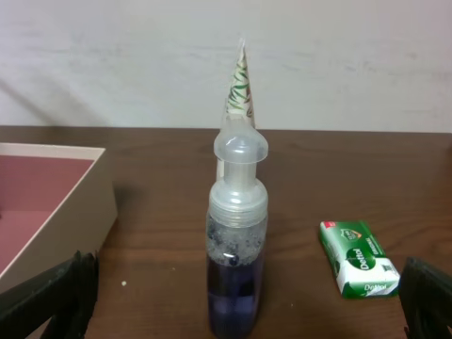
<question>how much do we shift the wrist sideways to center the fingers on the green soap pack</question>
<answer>Looks like 4.3 inches to the right.</answer>
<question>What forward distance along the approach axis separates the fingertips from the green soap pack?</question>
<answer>I'd say 5.7 inches.</answer>
